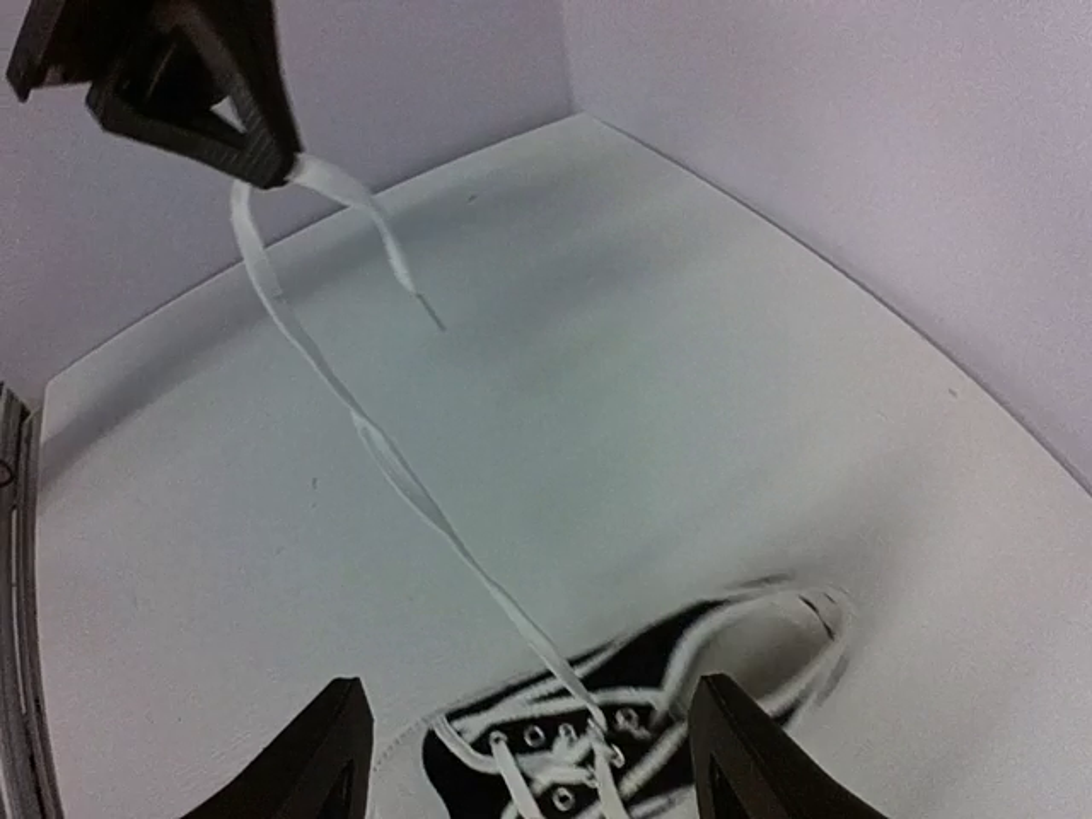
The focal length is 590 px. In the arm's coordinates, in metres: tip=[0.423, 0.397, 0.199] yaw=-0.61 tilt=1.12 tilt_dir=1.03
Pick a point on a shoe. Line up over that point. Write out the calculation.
Shoe: pixel (524, 749)
Where the gripper would land: (583, 759)
Offset right in the image: about -0.025 m
Offset up in the image: about 0.006 m
Image right, in the arm's axes = (cos(yaw), sin(yaw)) = (cos(-0.61), sin(-0.61)) = (0.820, -0.573)
Image up, in the arm's axes = (-sin(yaw), cos(yaw)) = (0.573, 0.820)
Move = offset right * image right + offset up * image up = -0.025 * (0.820, -0.573) + 0.006 * (0.573, 0.820) = (-0.017, 0.019) m
Goal = tip + move = (0.423, 0.397) + (-0.017, 0.019) = (0.406, 0.416) m
Distance to move = sqrt((-0.017)^2 + 0.019^2) = 0.025 m
Lined up already (within 0.02 m)? 0.025 >= 0.02, so no
